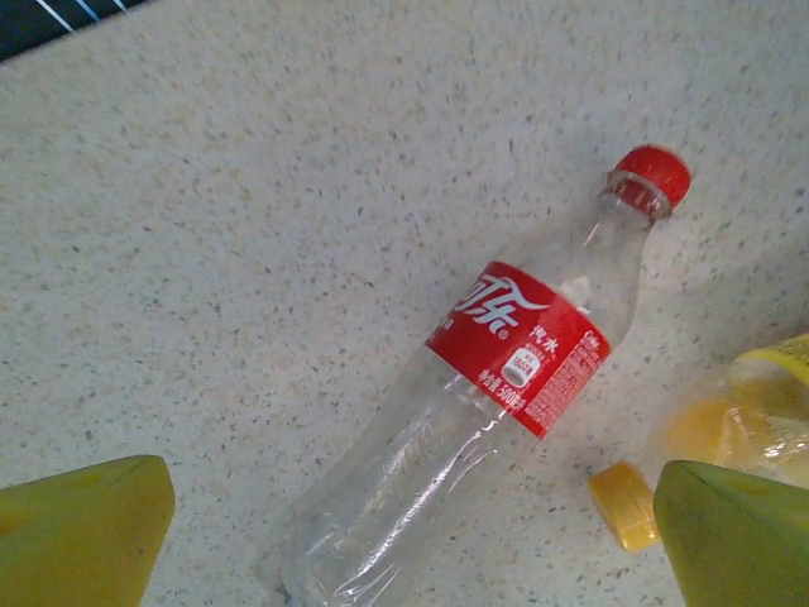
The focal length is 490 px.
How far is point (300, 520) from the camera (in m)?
0.204
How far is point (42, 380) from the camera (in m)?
0.268
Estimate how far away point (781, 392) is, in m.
0.173
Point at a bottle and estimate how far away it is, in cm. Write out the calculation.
Location: (544, 315)
Edges: (427, 340), (543, 436)
Span in the image = sqrt((543 - 427)^2 + (436 - 340)^2) = 151 px
Actual span: about 5.7 cm
Depth = focal length * actual span / span in the image = 490 * 5.7 / 151 = 18.5 cm
